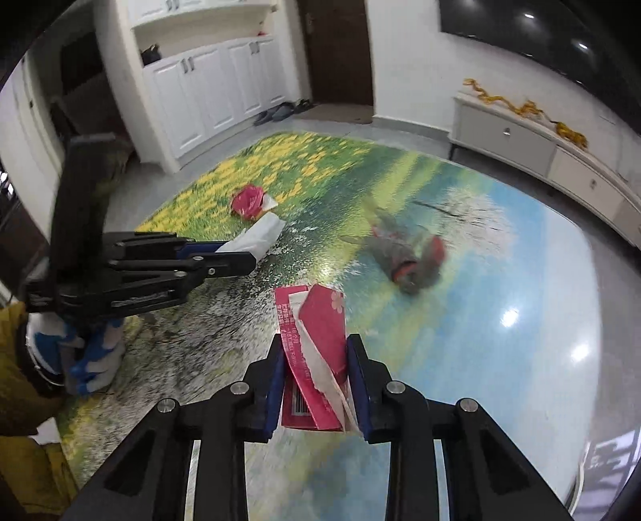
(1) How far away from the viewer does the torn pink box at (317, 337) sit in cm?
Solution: Roughly 10.3 cm.
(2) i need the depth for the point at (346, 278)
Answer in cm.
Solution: Roughly 19.4 cm.
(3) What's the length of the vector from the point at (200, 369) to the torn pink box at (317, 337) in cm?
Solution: Roughly 11.1 cm.
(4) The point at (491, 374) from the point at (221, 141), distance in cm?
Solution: Roughly 230.7 cm.
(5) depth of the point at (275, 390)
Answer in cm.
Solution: Roughly 8.1 cm.
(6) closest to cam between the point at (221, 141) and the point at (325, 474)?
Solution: The point at (325, 474).
